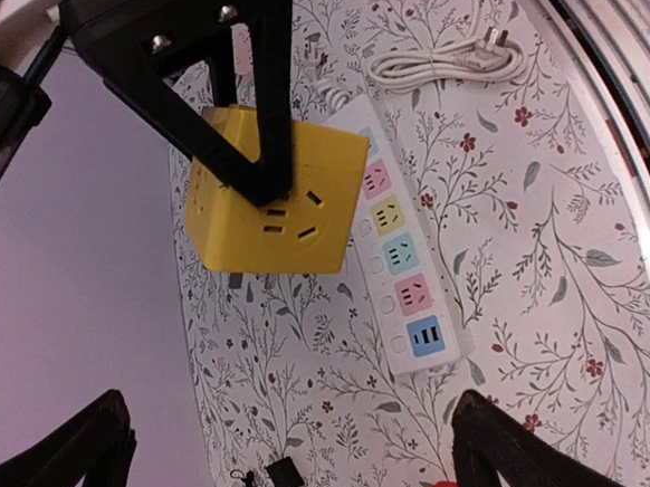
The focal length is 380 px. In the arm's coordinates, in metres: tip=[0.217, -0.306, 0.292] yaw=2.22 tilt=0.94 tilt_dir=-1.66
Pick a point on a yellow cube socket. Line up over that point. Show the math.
Yellow cube socket: pixel (298, 235)
Going straight down, the gripper lands at: (519, 313)
Offset right in the picture ≈ -0.030 m
Offset up in the picture ≈ 0.055 m
Picture right, in the arm's axes = (cos(yaw), sin(yaw)) = (cos(2.22), sin(2.22)) = (-0.605, 0.797)
Picture up, in the arm's axes = (-sin(yaw), cos(yaw)) = (-0.797, -0.605)
Move = offset right · picture right + offset up · picture up = -0.030 · (-0.605, 0.797) + 0.055 · (-0.797, -0.605) = (-0.026, -0.057) m
Target = tip + move = (0.217, -0.306) + (-0.026, -0.057) = (0.191, -0.363) m
Distance to move = √((-0.026)² + (-0.057)²) = 0.063 m
Lined up before the move (within 0.02 m)? 0.063 ≥ 0.02, so no
